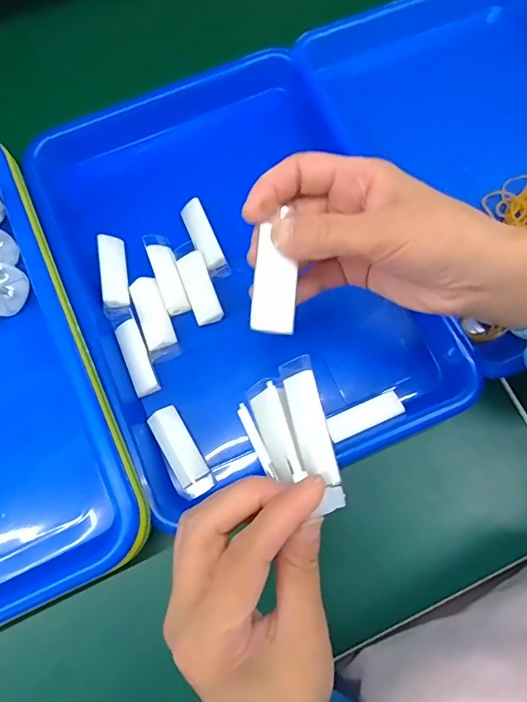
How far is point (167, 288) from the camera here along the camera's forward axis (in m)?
0.351

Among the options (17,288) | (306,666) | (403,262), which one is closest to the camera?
(306,666)

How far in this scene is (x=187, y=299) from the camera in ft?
1.150

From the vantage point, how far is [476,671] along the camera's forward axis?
22.2 centimetres

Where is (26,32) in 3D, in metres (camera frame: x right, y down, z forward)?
(-0.351, -0.473, 0.685)

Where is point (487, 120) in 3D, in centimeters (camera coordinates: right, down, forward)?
(23.1, -23.9, 47.7)

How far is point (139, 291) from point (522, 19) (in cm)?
43.5

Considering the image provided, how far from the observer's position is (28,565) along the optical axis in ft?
0.921

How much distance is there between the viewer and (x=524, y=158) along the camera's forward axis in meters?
0.468

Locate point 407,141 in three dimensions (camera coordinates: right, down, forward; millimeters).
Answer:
(162, -236, 520)

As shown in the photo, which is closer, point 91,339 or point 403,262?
point 403,262

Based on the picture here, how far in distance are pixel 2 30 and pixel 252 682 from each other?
85.1cm

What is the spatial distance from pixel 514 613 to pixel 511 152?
43.0 cm

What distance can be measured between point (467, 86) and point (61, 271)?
0.440 m

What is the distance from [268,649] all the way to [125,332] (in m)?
0.227

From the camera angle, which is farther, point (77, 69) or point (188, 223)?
point (77, 69)

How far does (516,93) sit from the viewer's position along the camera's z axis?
449mm

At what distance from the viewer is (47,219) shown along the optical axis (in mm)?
354

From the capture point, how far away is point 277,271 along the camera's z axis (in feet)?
0.778

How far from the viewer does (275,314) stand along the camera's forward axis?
23.7 cm

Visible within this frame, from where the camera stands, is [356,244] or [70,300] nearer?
[356,244]

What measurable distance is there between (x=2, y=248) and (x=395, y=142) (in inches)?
16.51

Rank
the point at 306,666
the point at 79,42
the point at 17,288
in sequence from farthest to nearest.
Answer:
the point at 79,42, the point at 17,288, the point at 306,666
